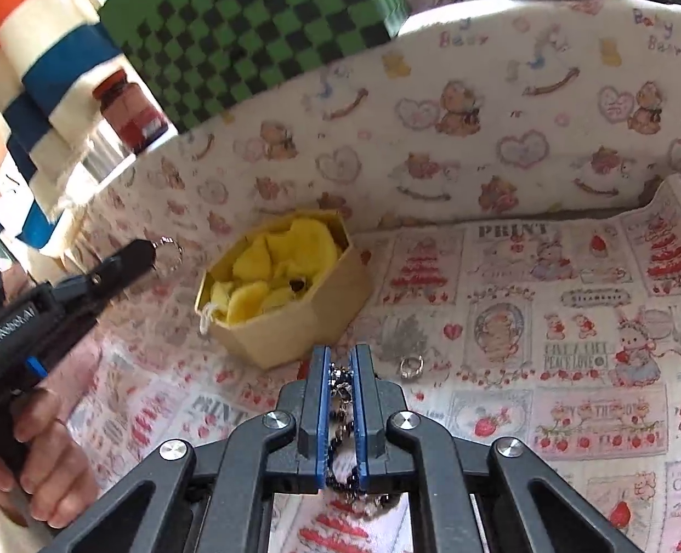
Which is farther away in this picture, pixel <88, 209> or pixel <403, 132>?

pixel <88, 209>

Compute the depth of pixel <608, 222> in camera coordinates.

0.178 m

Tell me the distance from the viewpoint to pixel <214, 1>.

0.133 m

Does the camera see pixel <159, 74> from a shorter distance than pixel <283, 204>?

yes

